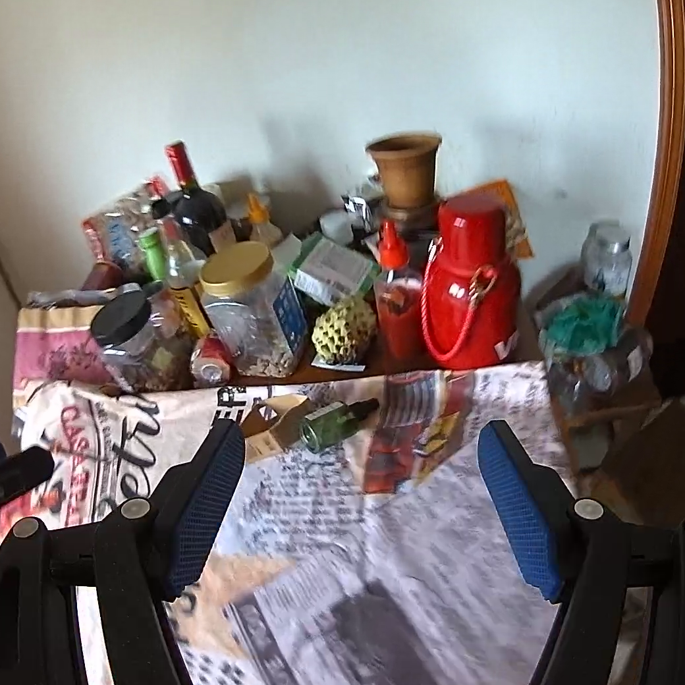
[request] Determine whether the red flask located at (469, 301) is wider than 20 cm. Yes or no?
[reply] No.
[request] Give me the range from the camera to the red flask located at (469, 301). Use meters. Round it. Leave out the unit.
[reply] 0.38
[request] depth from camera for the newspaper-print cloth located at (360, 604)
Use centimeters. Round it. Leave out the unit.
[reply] 29
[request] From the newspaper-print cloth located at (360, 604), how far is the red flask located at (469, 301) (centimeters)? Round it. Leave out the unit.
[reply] 30
